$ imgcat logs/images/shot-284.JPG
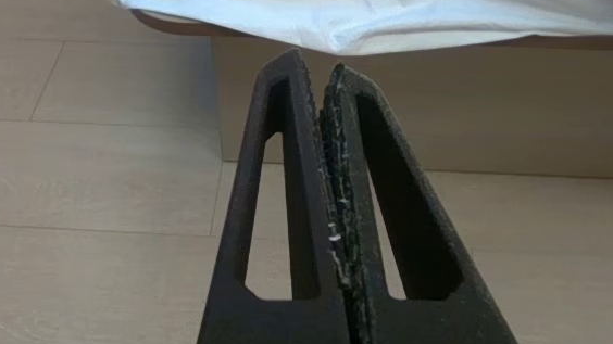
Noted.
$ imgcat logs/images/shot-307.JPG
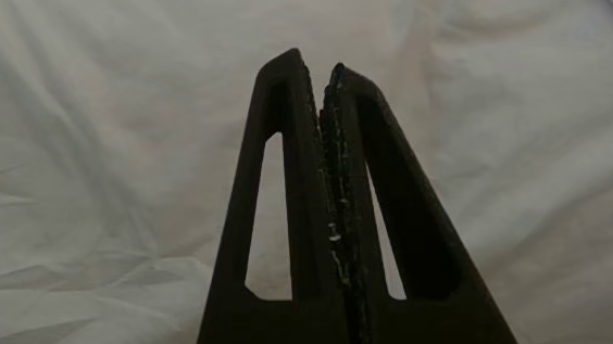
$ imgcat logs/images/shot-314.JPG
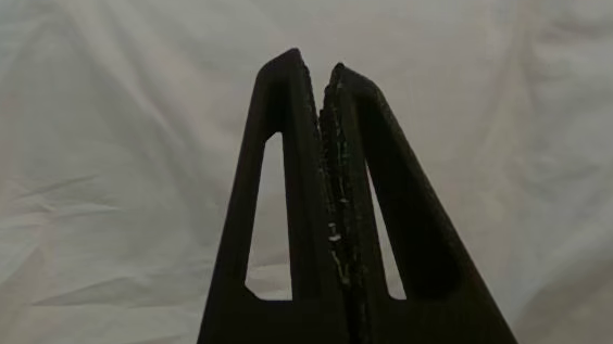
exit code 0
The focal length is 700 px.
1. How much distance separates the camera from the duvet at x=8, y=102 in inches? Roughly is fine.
15 in.
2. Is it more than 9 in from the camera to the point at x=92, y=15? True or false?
True.
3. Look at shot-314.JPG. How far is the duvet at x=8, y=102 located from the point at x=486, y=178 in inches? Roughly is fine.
11 in.
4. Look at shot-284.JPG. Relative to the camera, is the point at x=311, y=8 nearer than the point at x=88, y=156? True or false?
True.
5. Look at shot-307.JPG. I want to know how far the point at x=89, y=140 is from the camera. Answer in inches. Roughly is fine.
15 in.
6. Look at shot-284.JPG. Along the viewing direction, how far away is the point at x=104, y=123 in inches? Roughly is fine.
41 in.
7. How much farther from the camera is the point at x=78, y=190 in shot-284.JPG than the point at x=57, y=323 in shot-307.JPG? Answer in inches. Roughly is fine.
23 in.
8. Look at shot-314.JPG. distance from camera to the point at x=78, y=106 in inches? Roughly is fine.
15 in.
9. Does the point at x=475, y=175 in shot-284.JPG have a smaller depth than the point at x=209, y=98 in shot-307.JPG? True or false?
False.
